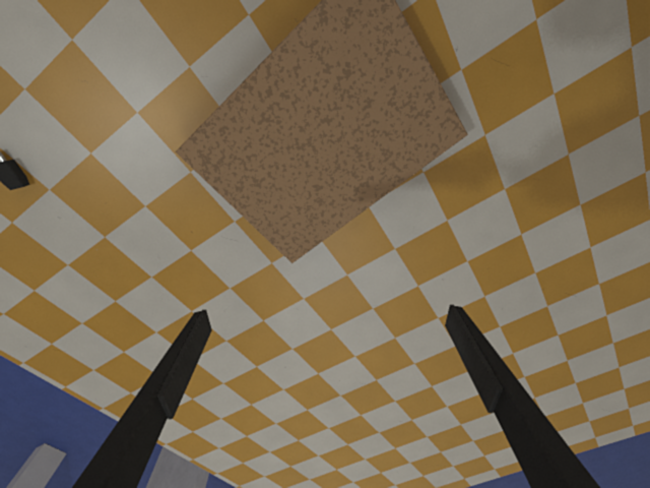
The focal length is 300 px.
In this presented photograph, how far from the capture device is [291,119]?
187mm

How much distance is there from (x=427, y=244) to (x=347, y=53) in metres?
0.160

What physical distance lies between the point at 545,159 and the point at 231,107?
0.756 ft

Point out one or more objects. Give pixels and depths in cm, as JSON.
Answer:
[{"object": "plug", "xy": [12, 174], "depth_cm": 21.1}, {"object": "box", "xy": [326, 124], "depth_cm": 18.9}]

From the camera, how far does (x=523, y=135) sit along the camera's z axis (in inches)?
8.53

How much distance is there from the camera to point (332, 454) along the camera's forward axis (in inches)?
16.63

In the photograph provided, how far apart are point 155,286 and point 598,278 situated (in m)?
0.416

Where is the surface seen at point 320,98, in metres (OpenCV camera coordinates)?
(-0.003, -0.089, 0.181)

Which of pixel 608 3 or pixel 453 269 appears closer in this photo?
pixel 608 3

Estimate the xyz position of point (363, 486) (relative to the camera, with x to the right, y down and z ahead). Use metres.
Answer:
(0.060, 0.385, 0.471)

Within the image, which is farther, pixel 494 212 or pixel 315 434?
pixel 315 434

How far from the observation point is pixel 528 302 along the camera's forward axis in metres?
0.295

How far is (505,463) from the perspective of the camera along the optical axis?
17.67 inches

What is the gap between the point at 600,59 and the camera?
0.639 ft

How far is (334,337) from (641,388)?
0.397 m

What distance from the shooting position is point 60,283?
0.267 meters

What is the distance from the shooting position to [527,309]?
11.78 inches

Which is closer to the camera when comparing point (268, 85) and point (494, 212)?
point (268, 85)
